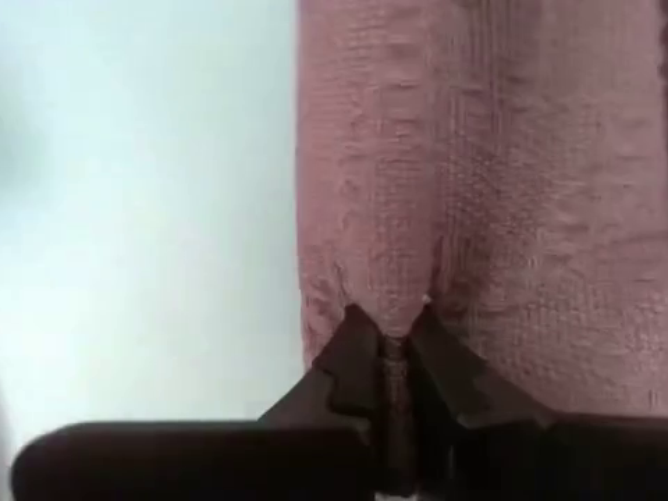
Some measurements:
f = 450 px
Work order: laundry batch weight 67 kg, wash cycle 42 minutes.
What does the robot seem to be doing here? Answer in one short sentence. It seems to be gripping or handling a piece of cloth.
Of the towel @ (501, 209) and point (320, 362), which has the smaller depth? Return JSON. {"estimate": "point (320, 362)"}
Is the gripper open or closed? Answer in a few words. Mostly closed, fingertips near each other
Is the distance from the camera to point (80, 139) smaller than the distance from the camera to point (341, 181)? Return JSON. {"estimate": false}
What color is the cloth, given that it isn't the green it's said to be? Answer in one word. Pink
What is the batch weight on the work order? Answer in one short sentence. The batch weight is 67 kg.
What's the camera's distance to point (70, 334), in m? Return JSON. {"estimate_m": 0.154}
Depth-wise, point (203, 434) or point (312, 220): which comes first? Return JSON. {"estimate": "point (203, 434)"}
